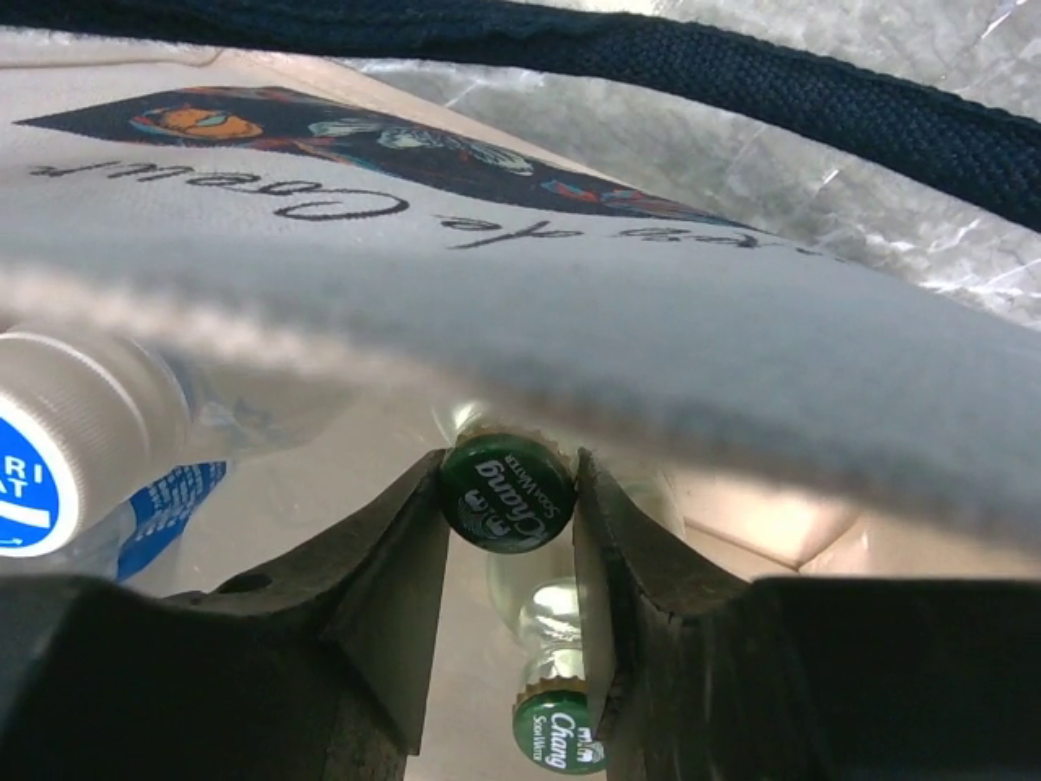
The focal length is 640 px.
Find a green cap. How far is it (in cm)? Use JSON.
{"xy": [526, 495], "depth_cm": 11.2}
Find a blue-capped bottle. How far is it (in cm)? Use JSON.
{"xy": [103, 414], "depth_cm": 9.1}
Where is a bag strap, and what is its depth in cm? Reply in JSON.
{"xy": [970, 150], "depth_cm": 10.9}
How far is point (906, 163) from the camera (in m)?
0.117
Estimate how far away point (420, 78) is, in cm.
25.3
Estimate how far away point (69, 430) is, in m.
0.086
